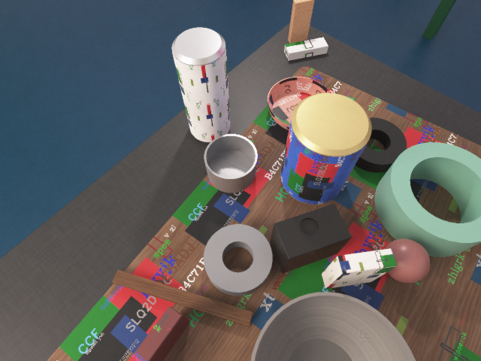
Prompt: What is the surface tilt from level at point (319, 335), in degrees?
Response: 40

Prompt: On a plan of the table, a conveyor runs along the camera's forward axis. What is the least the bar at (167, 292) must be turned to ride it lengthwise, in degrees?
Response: 72

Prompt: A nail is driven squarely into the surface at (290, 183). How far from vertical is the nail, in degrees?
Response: 90

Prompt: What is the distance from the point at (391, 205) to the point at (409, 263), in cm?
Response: 6.1

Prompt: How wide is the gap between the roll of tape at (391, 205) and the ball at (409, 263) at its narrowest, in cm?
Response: 0.4

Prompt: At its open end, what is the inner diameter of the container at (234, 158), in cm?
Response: 5.6

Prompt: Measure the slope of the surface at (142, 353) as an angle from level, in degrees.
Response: 0

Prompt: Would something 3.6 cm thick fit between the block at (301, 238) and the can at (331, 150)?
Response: no

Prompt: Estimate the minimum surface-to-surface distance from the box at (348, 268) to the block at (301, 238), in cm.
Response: 1.4

